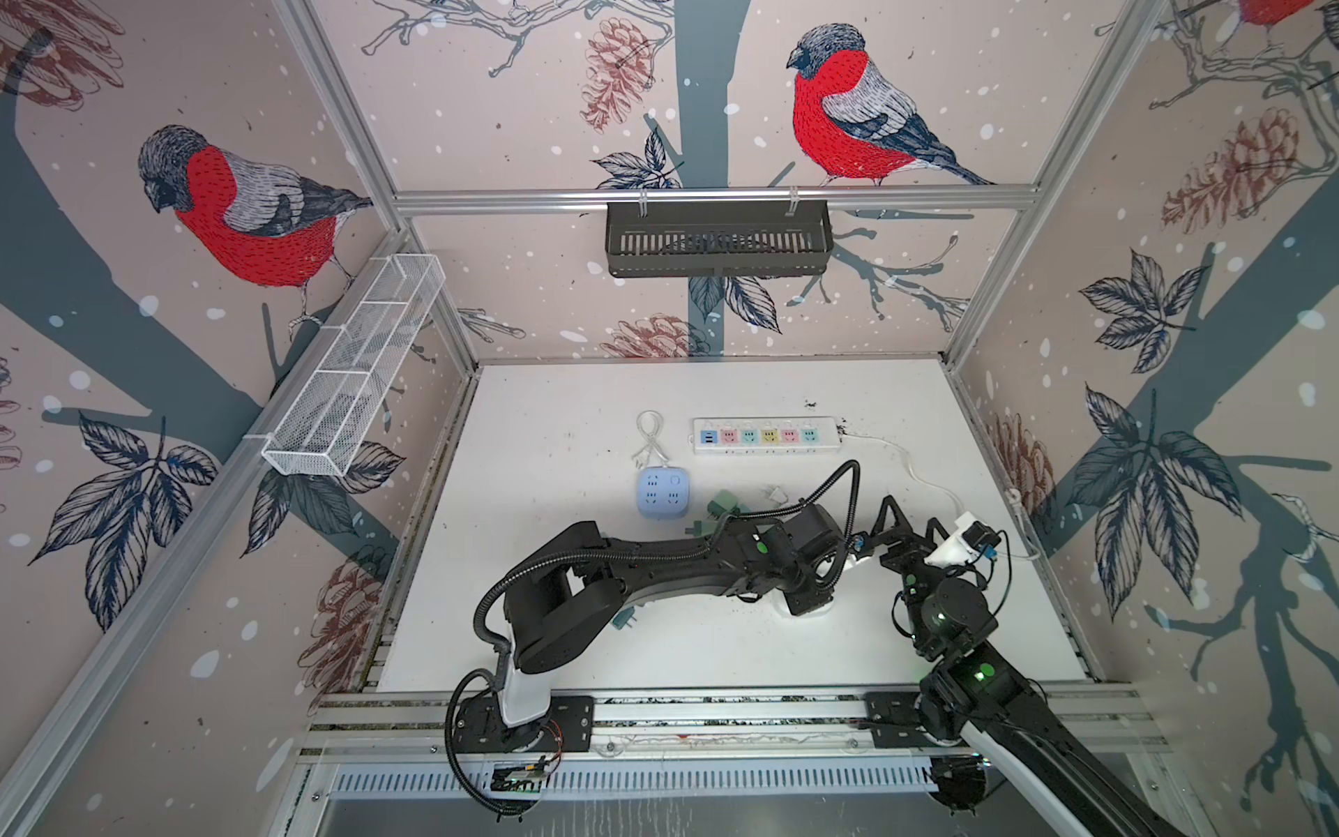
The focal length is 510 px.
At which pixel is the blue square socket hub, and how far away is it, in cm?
(662, 491), 97.5 cm
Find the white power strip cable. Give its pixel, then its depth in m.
(923, 483), 1.010 m
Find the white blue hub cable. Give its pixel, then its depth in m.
(649, 422), 1.113 m
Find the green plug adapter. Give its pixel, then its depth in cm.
(725, 501), 97.9 cm
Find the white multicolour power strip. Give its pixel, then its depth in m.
(710, 435), 1.063 m
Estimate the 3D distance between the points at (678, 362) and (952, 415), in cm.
64.7
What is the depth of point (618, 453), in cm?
105.5
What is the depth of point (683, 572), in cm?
52.8
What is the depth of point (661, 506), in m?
0.971
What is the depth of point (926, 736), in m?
0.728
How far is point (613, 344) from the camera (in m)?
1.249
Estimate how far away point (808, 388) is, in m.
1.187
